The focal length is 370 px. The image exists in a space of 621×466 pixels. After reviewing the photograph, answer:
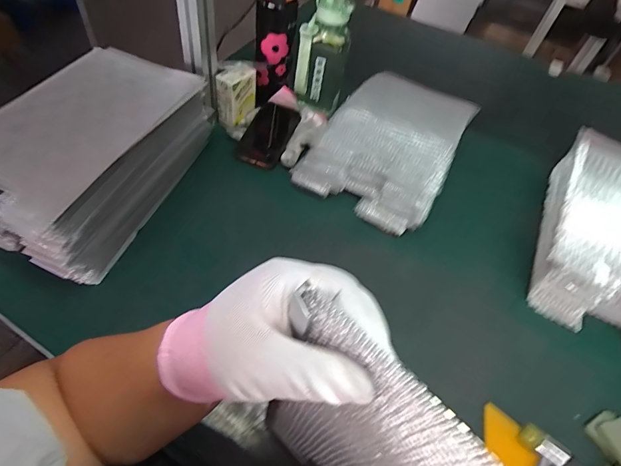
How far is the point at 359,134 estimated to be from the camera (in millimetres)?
638

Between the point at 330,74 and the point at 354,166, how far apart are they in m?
0.215

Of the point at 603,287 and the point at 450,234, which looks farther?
the point at 450,234

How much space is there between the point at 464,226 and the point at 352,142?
25.1 cm

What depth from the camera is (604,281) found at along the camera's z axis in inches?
20.61

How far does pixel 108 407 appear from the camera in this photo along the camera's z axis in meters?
0.247

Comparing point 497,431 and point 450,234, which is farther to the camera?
point 450,234

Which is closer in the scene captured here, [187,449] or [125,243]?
[187,449]

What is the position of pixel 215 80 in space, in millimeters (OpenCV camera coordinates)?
(-171, -275, 660)

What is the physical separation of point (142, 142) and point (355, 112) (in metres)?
0.355

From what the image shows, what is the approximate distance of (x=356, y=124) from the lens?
64.3cm

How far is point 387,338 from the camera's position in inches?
7.65

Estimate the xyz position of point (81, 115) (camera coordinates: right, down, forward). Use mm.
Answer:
(-315, -162, 486)

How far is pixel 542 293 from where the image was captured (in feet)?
1.869

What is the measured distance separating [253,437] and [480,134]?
2.797ft

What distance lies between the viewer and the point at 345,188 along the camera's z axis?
637 mm

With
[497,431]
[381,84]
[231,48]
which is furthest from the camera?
[231,48]

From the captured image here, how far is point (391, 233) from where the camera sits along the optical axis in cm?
61.4

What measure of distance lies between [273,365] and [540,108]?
3.330 feet

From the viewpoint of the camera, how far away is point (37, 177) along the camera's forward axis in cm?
43.0

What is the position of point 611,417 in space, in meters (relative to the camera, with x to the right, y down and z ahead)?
(0.360, 0.222, 0.488)

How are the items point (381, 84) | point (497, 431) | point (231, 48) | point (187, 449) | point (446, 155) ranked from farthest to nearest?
point (231, 48) → point (381, 84) → point (446, 155) → point (497, 431) → point (187, 449)

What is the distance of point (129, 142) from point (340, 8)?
0.431m
